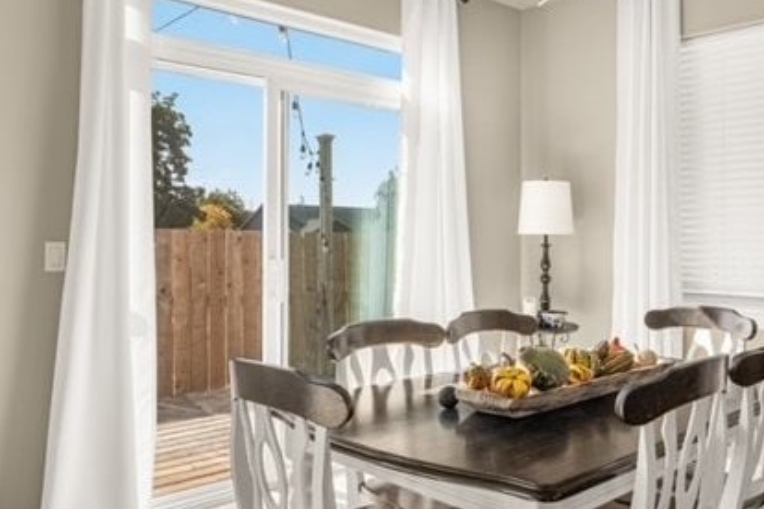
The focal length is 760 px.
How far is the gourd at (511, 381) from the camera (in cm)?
212.3
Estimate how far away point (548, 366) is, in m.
2.24
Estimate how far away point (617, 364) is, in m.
2.48
